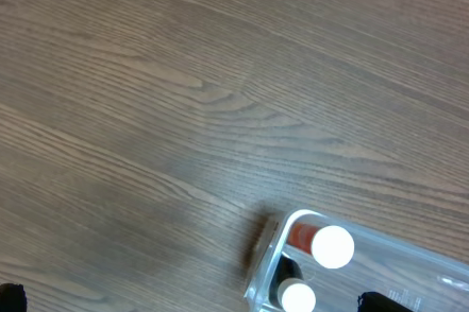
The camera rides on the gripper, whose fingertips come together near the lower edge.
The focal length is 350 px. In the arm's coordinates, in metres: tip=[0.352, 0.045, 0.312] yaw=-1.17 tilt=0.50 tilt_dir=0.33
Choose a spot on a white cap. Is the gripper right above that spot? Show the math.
White cap: at (333, 240)
Where the gripper would land: (178, 221)
Gap right in the image ≈ 0.124 m
Gap up in the image ≈ -0.005 m
Image right, in the arm's axes = (cos(yaw), sin(yaw)) = (cos(-1.17), sin(-1.17)) = (0.390, -0.921)
Image up, in the arm's axes = (-sin(yaw), cos(yaw)) = (0.921, 0.390)
Move = gap right × image right + gap up × image up = 0.124 × (0.390, -0.921) + (-0.005) × (0.921, 0.390) = (0.044, -0.116) m
New position = tip + move = (0.352, 0.045) + (0.044, -0.116) = (0.396, -0.071) m
Distance to move = √(0.044² + (-0.116)²) = 0.124 m
Lined up (within 0.02 m)? 0.124 ≥ 0.02, so no
